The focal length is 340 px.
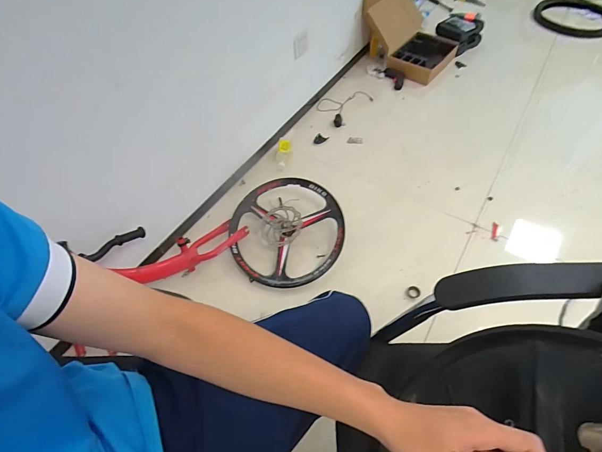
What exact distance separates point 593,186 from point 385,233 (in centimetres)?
90.5

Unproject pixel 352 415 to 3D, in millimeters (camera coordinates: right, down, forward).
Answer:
(49, 179, 311)

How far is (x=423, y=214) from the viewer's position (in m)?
1.317

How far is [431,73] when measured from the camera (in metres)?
1.853

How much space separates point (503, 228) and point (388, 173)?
1.606 feet

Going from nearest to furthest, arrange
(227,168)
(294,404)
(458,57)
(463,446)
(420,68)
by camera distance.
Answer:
(463,446)
(294,404)
(227,168)
(420,68)
(458,57)

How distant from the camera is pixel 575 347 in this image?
33.4 cm

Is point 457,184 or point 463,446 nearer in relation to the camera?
point 463,446

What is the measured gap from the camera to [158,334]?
31.4 cm

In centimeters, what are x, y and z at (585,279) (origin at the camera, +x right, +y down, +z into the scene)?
(34.4, 6.4, 39.9)

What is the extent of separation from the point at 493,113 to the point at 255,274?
1.379 m

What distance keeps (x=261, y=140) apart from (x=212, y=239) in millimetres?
471

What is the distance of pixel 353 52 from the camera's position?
199.3 cm

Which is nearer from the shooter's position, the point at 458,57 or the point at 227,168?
the point at 227,168

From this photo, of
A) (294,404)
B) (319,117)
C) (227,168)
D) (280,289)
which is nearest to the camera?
(294,404)

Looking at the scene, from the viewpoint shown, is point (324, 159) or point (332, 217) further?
point (324, 159)

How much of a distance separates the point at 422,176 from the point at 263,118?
2.302 ft

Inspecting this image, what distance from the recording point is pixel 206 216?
1.381 meters

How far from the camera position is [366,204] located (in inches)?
53.21

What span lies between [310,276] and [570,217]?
3.298ft

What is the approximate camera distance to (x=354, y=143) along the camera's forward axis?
1.560m

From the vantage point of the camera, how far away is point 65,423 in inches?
11.12

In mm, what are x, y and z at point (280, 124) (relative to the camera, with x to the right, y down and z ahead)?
(-88, -446, 1502)
